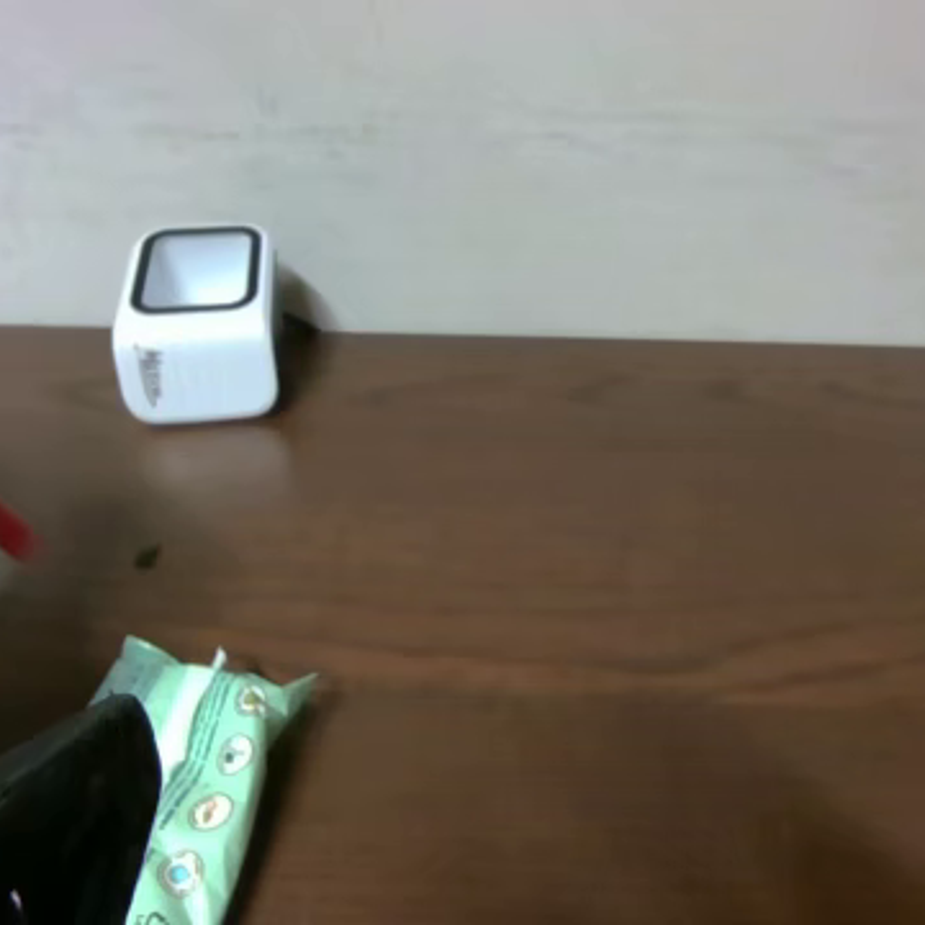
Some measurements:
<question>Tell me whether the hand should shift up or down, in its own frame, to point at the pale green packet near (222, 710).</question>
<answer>Move the gripper down.</answer>
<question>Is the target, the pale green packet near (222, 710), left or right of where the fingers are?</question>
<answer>I'm going with left.</answer>
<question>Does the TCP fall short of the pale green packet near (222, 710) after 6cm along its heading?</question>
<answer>yes</answer>
